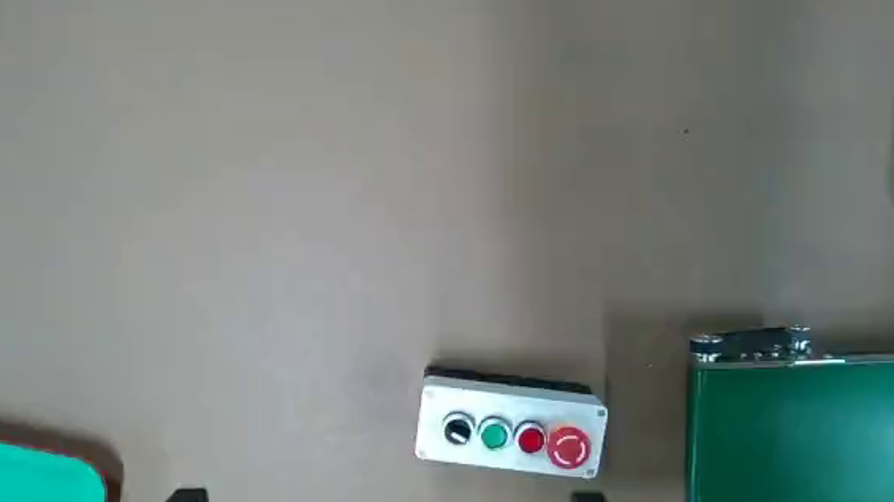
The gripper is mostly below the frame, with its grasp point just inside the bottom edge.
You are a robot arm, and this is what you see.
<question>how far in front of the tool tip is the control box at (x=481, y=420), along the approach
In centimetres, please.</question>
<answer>about 39.5cm</answer>
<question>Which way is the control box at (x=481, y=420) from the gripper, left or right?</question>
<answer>right</answer>
